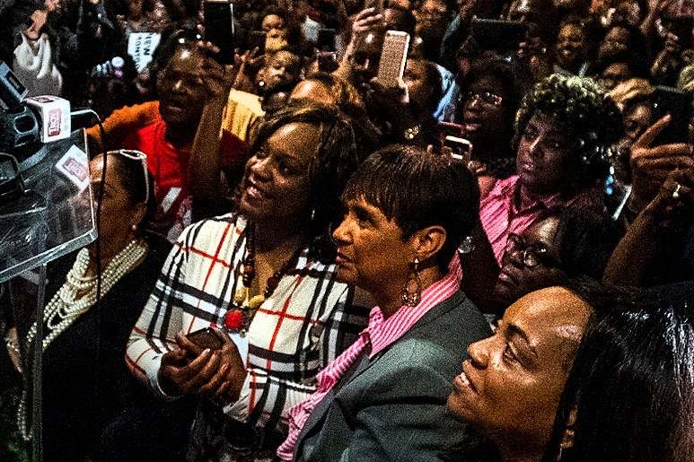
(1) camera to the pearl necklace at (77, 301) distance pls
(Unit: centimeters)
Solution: approx. 175 cm
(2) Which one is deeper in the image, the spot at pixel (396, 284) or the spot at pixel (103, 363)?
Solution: the spot at pixel (103, 363)
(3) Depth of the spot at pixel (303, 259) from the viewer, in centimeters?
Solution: approx. 156 cm
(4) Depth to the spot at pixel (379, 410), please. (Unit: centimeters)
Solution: approx. 124 cm
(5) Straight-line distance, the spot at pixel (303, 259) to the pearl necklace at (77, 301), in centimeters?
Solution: approx. 36 cm
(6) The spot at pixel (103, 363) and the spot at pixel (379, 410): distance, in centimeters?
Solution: approx. 65 cm
